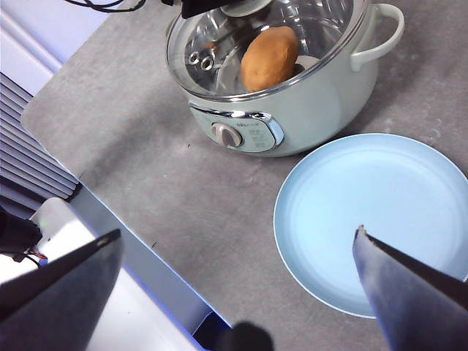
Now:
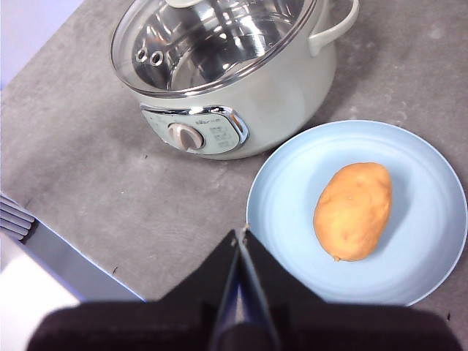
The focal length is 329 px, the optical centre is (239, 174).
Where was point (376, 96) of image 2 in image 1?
[413, 111]
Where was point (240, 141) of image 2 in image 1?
[276, 144]
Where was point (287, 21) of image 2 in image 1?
[336, 27]
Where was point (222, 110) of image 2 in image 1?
[262, 115]
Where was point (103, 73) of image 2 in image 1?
[154, 59]
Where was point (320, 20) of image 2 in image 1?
[365, 37]
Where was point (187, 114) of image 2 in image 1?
[229, 116]
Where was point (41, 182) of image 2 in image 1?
[94, 157]
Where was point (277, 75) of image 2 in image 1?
[316, 89]
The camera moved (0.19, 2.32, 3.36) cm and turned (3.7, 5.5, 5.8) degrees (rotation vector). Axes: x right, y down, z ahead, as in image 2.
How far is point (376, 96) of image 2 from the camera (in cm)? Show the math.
In image 1: (413, 111)
Lens distortion: small
Corrected for the turn = (413, 111) rotated by (-3.7, -5.5, -5.8) degrees = (367, 120)
Parallax in y = 120 - 96 = 24 px
Pixels from centre = 120 - 174 = -54 px
Depth = (focal length * move down - pixels from centre * move ahead) / parallax = (329 * 2.32 - (-54) * 3.36) / 24 = (763.28 - (-181.44)) / 24 = 944.72 / 24 = 39.4 cm
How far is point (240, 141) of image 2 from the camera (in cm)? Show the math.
In image 1: (276, 144)
Lens distortion: small
Corrected for the turn = (276, 144) rotated by (-3.7, -5.5, -5.8) degrees = (242, 163)
Parallax in y = 163 - 141 = 22 px
Pixels from centre = 163 - 174 = -11 px
Depth = (focal length * move down - pixels from centre * move ahead) / parallax = (329 * 2.32 - (-11) * 3.36) / 22 = (763.28 - (-36.96)) / 22 = 800.24 / 22 = 36.4 cm
